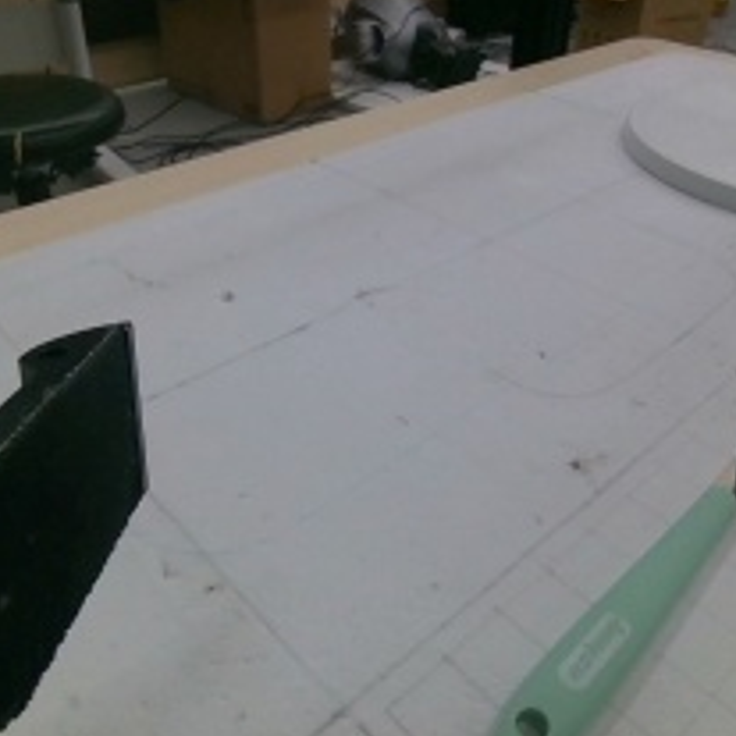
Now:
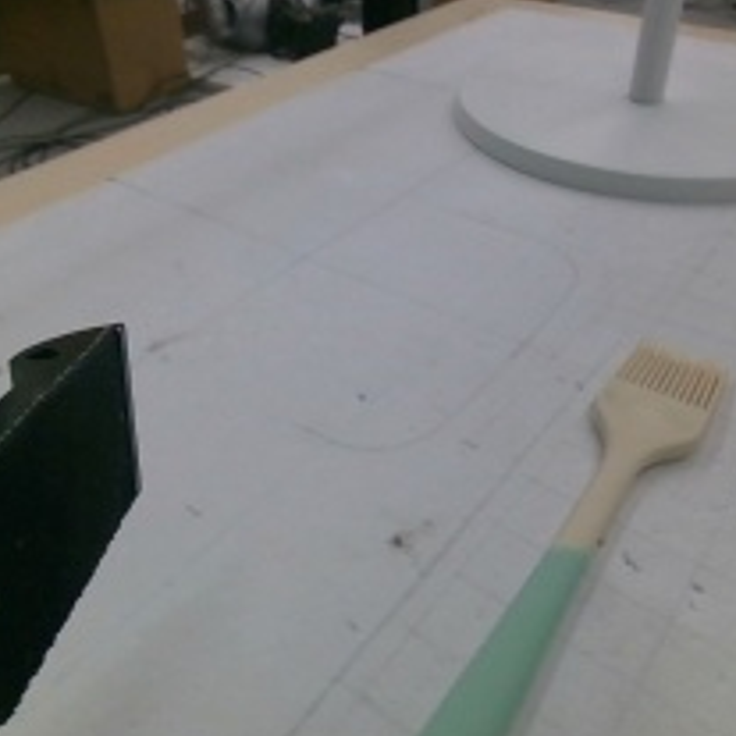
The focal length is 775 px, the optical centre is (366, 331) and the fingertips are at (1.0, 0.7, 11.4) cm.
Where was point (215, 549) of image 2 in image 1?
[421, 449]
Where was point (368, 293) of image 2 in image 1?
[545, 276]
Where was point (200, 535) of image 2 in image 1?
[409, 438]
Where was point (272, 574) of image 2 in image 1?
[469, 473]
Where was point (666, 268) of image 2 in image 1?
out of view
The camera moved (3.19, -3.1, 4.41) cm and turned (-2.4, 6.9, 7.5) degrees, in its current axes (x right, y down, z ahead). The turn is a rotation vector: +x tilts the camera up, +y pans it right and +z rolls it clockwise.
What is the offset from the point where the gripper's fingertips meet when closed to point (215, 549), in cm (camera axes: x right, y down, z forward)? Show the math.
In image 1: (421, 449)
Lens distortion: small
Without the rotation = (421, 449) rotated by (2.4, -6.9, -7.5) degrees = (340, 414)
Parallax in y = 414 − 549 = -135 px
Pixels from centre = 414 − 331 = 83 px
Depth = (focal length × move down − pixels from centre × move ahead) ÷ parallax = (775 × (-3.1) − 83 × 4.41) ÷ (-135) = (-2402.5 − 366.03) ÷ (-135) = -2768.53 ÷ (-135) = 20.5 cm
Right of the camera = (x − centre x) × depth ÷ focal length = (215 − 366) × 20.5 ÷ 775 = -4.0 cm
Down from the camera = (y − centre y) × depth ÷ focal length = (549 − 331) × 20.5 ÷ 775 = 5.8 cm
Offset = (right, down, depth) − fingertips = (-4.0, 5.8, 20.5) − (1.0, 0.7, 11.4) = (-5.0, 5.1, 9.1) cm
Would closing now pinch that exact spot? no
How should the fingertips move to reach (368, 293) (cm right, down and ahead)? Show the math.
In image 1: (545, 276)
Lens distortion: small
Without the rotation = (545, 276) rotated by (2.4, -6.9, -7.5) degrees = (439, 228)
Parallax in x = 439 − 368 = 71 px
Pixels from centre = 439 − 366 = 73 px
Depth = (focal length × move right − pixels from centre × move ahead) ÷ parallax = (775 × 3.19 − 73 × 4.41) ÷ 71 = (2472.25 − 321.93) ÷ 71 = 2150.32 ÷ 71 = 30.3 cm
Right of the camera = (x − centre x) × depth ÷ focal length = (368 − 366) × 30.3 ÷ 775 = 0.1 cm
Down from the camera = (y − centre y) × depth ÷ focal length = (293 − 331) × 30.3 ÷ 775 = -1.5 cm
Offset = (right, down, depth) − fingertips = (0.1, -1.5, 30.3) − (1.0, 0.7, 11.4) = (-0.9, -2.2, 18.9) cm
Would closing now pinch that exact spot? no
